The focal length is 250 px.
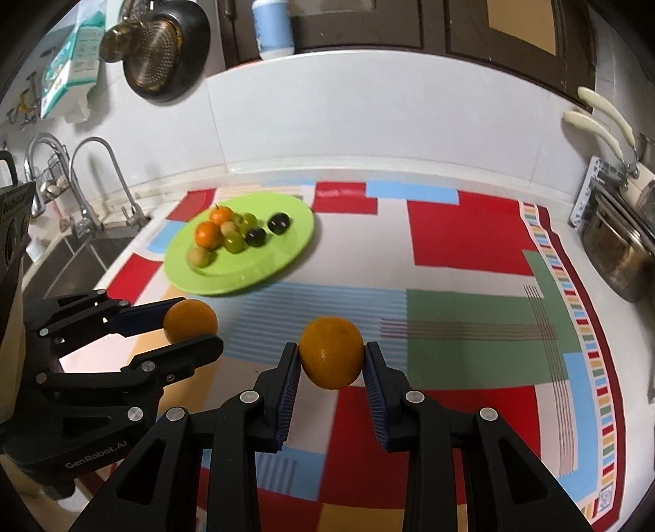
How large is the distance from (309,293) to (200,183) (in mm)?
376

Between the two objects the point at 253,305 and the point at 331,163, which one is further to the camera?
the point at 331,163

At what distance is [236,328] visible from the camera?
23.7 cm

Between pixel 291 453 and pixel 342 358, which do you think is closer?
pixel 342 358

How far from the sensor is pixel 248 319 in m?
0.243

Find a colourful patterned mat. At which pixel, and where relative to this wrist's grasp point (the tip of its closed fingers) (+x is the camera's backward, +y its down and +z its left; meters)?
(471, 228), offset (-0.191, -0.113, -0.202)

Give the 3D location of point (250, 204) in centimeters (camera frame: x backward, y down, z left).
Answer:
(-37.9, -12.4, 12.9)

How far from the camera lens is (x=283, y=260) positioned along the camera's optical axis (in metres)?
0.274

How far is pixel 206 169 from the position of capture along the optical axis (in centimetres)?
43.6

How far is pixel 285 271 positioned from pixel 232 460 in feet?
0.811

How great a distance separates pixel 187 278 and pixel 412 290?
260 millimetres

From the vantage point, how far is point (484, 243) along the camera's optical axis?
30.0cm

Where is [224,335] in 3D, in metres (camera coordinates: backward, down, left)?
(-0.231, 0.054, 0.106)

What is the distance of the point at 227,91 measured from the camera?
12.25 inches

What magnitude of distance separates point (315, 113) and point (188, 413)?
1.354ft

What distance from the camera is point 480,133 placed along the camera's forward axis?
0.300 meters

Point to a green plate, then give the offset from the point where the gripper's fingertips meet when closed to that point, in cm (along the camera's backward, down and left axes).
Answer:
(286,253), offset (-15.6, -6.8, 5.2)

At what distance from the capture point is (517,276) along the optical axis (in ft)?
0.839

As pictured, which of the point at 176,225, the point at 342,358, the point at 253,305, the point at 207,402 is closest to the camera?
the point at 342,358
